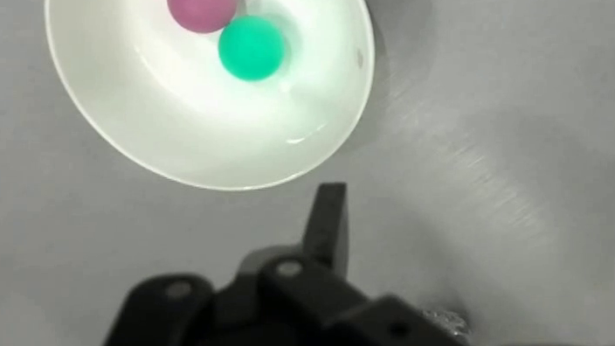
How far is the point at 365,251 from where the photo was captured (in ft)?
1.634

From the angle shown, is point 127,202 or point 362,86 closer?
point 362,86

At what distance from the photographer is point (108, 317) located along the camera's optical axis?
586mm

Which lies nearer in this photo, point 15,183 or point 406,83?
point 406,83

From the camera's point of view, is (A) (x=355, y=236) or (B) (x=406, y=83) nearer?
(B) (x=406, y=83)

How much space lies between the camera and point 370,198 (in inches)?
18.58

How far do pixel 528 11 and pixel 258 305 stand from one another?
0.321 meters

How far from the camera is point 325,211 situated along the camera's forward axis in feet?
0.462

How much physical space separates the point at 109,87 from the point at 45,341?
1.031ft

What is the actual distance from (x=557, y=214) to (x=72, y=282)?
1.303 feet

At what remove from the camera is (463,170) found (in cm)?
44.5

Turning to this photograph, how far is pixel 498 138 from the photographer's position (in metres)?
0.427

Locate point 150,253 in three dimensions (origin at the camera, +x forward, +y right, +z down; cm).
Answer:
(53.9, -12.3, 6.3)

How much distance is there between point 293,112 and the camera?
1.364ft

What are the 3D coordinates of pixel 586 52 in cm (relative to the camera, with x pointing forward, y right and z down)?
(38.4, 17.7, -7.6)

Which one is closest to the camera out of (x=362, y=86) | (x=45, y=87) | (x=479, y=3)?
(x=362, y=86)

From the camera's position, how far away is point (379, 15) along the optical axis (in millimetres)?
396

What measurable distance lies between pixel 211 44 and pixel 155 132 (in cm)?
6.6

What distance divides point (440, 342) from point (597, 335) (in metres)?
0.480

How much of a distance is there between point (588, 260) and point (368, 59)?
258 millimetres

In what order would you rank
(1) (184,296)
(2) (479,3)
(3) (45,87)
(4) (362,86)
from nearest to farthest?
(1) (184,296), (4) (362,86), (2) (479,3), (3) (45,87)

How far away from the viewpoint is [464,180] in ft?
1.474

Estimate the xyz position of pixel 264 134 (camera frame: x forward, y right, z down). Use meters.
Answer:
(0.419, -0.027, -0.025)
